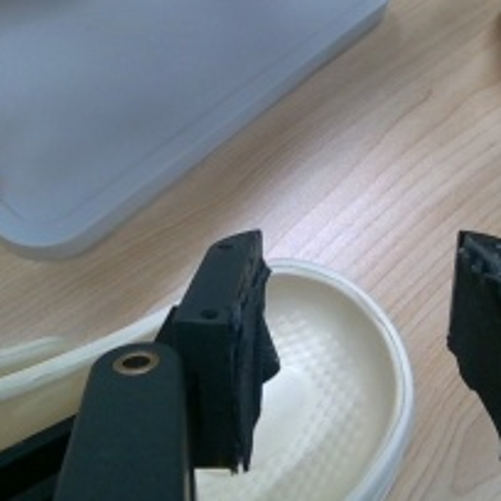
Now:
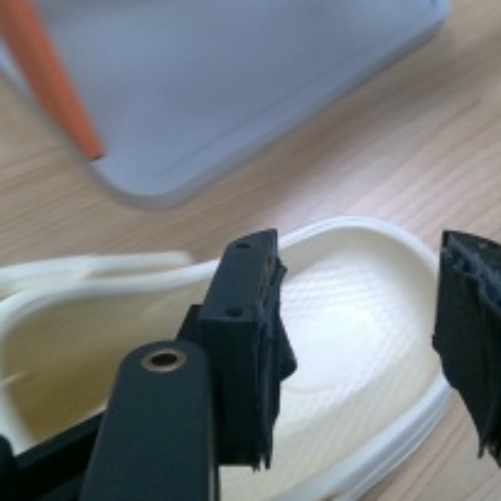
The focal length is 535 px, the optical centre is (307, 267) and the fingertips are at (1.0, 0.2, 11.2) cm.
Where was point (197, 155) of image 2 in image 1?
[105, 192]
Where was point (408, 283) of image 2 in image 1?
[345, 330]
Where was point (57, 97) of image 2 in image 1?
out of view
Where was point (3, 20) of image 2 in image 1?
out of view
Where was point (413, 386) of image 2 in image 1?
[359, 451]
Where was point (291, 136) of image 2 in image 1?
[217, 155]
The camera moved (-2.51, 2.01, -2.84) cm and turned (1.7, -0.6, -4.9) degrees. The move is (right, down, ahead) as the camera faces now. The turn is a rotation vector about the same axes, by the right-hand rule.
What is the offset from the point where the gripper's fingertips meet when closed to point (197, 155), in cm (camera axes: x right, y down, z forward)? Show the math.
Same point in image 1: (105, 192)
Lens distortion: small
Corrected for the turn = (105, 192) rotated by (-1.7, 0.6, 4.9) degrees = (119, 192)
Parallax in x = 119 − 197 = -78 px
Pixels from centre = 119 − 307 = -188 px
Depth = (focal length × move right − pixels from centre × move ahead) ÷ parallax = (535 × (-2.51) − (-188) × (-2.84)) ÷ (-78) = (-1342.85 − 533.92) ÷ (-78) = -1876.77 ÷ (-78) = 24.1 cm
Right of the camera = (x − centre x) × depth ÷ focal length = (197 − 307) × 24.1 ÷ 535 = -5.0 cm
Down from the camera = (y − centre y) × depth ÷ focal length = (155 − 267) × 24.1 ÷ 535 = -5.0 cm
Offset = (right, down, depth) − fingertips = (-5.0, -5.0, 24.1) − (1.0, 0.2, 11.2) = (-6.0, -5.2, 12.9) cm
Between the fingers? no
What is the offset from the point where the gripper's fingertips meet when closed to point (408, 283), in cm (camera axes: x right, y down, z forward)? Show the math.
Same point in image 1: (345, 330)
Lens distortion: small
Corrected for the turn = (345, 330) rotated by (-1.7, 0.6, 4.9) degrees = (345, 349)
Parallax in y = 349 − 283 = 66 px
Pixels from centre = 349 − 267 = 82 px
Depth = (focal length × move down − pixels from centre × move ahead) ÷ parallax = (535 × 2.01 − 82 × (-2.84)) ÷ 66 = (1075.35 − (-232.88)) ÷ 66 = 1308.23 ÷ 66 = 19.8 cm
Right of the camera = (x − centre x) × depth ÷ focal length = (408 − 307) × 19.8 ÷ 535 = 3.7 cm
Down from the camera = (y − centre y) × depth ÷ focal length = (283 − 267) × 19.8 ÷ 535 = 0.6 cm
Offset = (right, down, depth) − fingertips = (3.7, 0.6, 19.8) − (1.0, 0.2, 11.2) = (2.7, 0.4, 8.6) cm
Between the fingers? no
